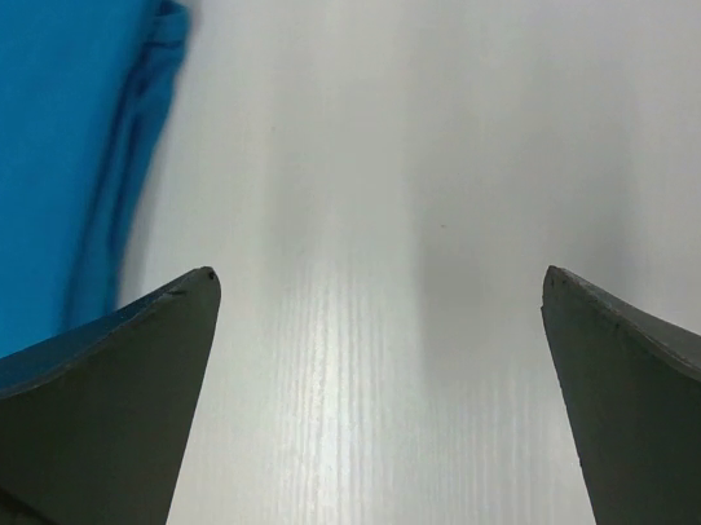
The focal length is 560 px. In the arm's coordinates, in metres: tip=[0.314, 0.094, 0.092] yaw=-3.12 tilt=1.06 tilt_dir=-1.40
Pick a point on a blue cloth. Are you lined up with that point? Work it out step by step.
Blue cloth: at (10, 34)
Spot straight below the gripper: (434, 289)
Gap right in the picture ≈ -0.221 m
Gap up in the picture ≈ 0.136 m
Picture right, in the arm's axes = (cos(yaw), sin(yaw)) = (cos(-3.12), sin(-3.12)) = (-1.000, -0.022)
Picture up, in the arm's axes = (-sin(yaw), cos(yaw)) = (0.022, -1.000)
Move = gap right · picture right + gap up · picture up = -0.221 · (-1.000, -0.022) + 0.136 · (0.022, -1.000) = (0.224, -0.131) m
New position = tip + move = (0.314, 0.094) + (0.224, -0.131) = (0.538, -0.037) m
Distance to move = √(0.224² + (-0.131)²) = 0.259 m
Lined up (within 0.02 m)? 0.259 ≥ 0.02, so no
